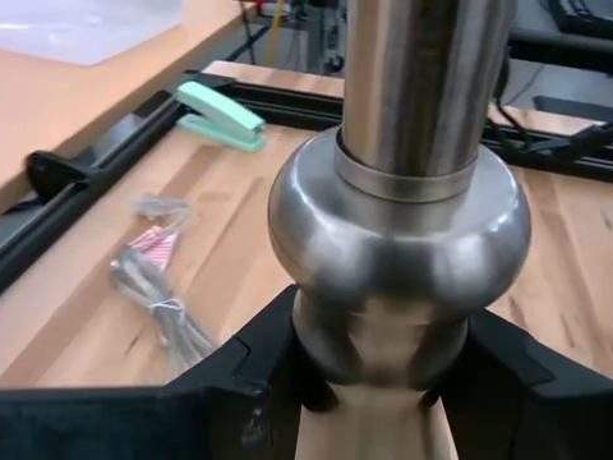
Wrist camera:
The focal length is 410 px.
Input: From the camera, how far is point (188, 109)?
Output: I'd estimate 0.557 metres.
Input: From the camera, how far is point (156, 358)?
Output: I'd estimate 0.303 metres.
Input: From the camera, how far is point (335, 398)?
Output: I'd estimate 0.081 metres.
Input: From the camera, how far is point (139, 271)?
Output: I'd estimate 0.362 metres.
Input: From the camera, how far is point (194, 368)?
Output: I'd estimate 0.063 metres.
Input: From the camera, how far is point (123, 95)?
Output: I'd estimate 0.554 metres.
